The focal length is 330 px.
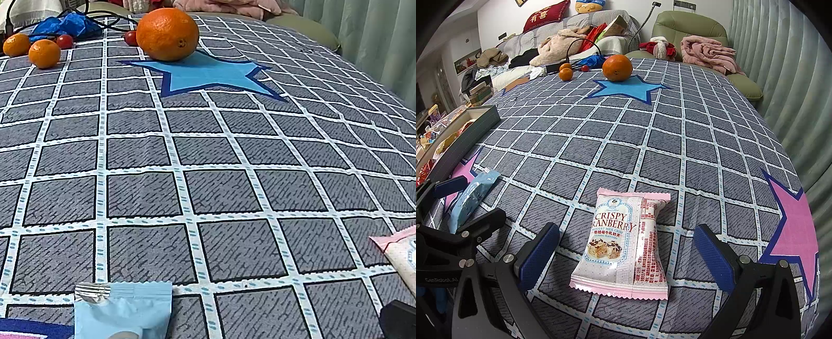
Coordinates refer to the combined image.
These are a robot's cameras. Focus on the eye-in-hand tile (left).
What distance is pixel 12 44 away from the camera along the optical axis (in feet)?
1.153

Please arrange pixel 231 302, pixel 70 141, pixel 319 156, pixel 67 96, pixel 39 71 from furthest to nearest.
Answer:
pixel 39 71
pixel 67 96
pixel 319 156
pixel 70 141
pixel 231 302

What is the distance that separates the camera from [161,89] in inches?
11.06

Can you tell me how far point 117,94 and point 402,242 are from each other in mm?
235

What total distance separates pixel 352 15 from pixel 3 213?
4.262ft

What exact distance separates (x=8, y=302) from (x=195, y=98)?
214mm

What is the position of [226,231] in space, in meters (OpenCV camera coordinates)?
(0.009, 0.029, 0.153)

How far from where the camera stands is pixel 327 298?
131mm

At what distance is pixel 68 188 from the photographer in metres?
0.162

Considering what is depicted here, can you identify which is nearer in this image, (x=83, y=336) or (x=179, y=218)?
(x=83, y=336)

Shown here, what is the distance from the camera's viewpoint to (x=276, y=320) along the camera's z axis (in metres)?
0.119

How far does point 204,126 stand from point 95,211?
0.361 ft

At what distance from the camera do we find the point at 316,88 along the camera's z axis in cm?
35.4

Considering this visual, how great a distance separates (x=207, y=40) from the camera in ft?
1.486

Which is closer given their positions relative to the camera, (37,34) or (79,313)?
(79,313)

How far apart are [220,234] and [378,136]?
0.737 feet

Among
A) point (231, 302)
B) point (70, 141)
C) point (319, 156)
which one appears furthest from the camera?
point (319, 156)

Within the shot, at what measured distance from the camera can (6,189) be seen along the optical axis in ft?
0.511

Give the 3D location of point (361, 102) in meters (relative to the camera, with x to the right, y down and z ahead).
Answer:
(0.183, -0.088, 0.353)

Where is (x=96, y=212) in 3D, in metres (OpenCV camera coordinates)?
(-0.054, 0.020, 0.151)

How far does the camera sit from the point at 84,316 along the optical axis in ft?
0.316

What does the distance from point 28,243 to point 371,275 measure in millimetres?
170

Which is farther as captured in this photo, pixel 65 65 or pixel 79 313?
pixel 65 65
